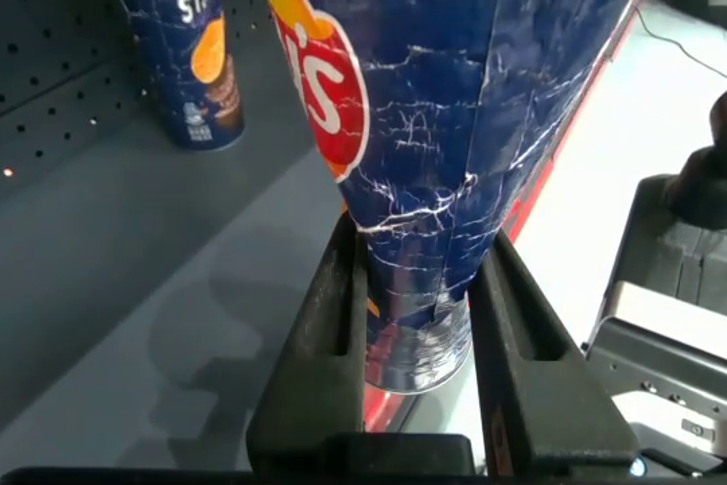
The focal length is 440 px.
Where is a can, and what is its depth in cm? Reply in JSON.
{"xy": [178, 26], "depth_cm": 27.9}
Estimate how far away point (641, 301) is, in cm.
47.5
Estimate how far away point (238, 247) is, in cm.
32.0
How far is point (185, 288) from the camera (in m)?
0.295
